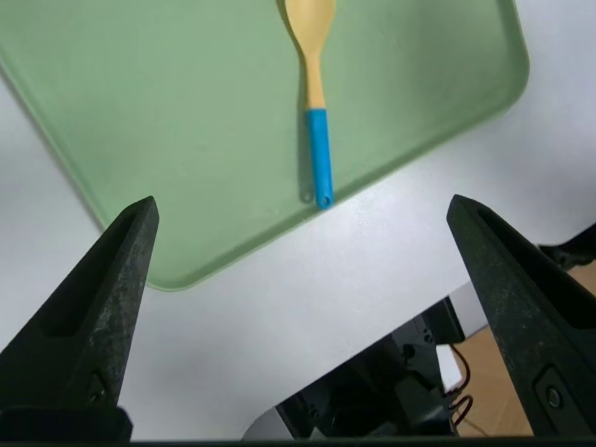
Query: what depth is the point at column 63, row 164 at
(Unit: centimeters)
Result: 27 cm
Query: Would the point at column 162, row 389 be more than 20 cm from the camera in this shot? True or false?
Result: true
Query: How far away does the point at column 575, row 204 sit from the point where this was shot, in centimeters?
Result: 43 cm
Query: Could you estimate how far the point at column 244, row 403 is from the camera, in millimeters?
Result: 348 mm
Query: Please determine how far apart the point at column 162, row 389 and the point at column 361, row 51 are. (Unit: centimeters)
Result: 32 cm
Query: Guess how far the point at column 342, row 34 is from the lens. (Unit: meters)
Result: 0.31 m
